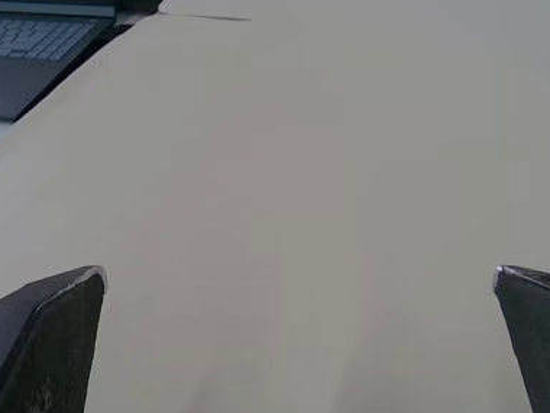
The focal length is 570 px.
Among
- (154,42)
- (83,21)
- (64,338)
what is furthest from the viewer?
(83,21)

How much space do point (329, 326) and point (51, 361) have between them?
93 mm

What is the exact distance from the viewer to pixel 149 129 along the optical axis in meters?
0.243

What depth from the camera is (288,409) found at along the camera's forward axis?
13.6 centimetres

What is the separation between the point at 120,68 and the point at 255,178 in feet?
0.404

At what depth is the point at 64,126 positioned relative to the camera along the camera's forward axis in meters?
0.249

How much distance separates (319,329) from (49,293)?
0.292 ft

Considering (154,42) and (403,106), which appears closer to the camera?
(403,106)

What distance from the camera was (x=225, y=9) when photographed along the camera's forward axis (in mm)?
345

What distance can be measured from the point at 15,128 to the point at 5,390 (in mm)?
216

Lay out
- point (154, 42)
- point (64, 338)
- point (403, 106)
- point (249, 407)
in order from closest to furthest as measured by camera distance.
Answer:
1. point (64, 338)
2. point (249, 407)
3. point (403, 106)
4. point (154, 42)

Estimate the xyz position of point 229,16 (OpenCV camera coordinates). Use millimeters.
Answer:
(-27, -110, 335)

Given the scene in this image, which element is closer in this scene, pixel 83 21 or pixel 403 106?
pixel 403 106

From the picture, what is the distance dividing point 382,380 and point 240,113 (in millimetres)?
145

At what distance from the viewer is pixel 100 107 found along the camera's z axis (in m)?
0.261

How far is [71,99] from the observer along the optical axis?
270 mm

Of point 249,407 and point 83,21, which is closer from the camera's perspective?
point 249,407

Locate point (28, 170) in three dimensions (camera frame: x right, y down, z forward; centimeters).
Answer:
(-9.8, -1.5, 22.4)

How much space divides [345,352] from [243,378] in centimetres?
2.7

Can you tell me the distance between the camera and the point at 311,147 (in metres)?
0.226

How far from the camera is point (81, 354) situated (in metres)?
0.085

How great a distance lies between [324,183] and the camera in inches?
8.18

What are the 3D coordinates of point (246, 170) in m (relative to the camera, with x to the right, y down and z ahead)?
(-0.011, -0.014, 0.216)
